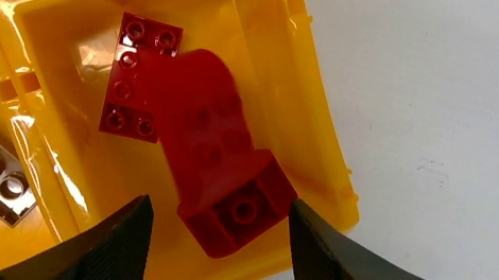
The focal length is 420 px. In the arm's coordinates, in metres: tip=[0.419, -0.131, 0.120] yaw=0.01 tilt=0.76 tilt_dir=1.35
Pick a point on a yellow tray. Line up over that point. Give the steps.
Yellow tray: at (319, 137)
Where the gripper would land: (196, 170)
Offset right in the picture ~ 0.051 m
Offset up in the picture ~ 0.020 m
Picture right, in the arm's axes = (cos(yaw), sin(yaw)) = (cos(0.01), sin(0.01)) = (1.000, 0.010)
Picture up, in the arm's axes = (-sin(yaw), cos(yaw)) = (-0.010, 1.000)
Move = offset right * picture right + offset up * picture up = 0.051 * (1.000, 0.010) + 0.020 * (-0.010, 1.000) = (0.051, 0.021) m
Goal = tip + move = (0.419, -0.131) + (0.051, 0.021) = (0.470, -0.110) m
Length of the move = sqrt(0.051**2 + 0.021**2) = 0.055 m
Lined up already (within 0.02 m)? 0.055 >= 0.02, so no
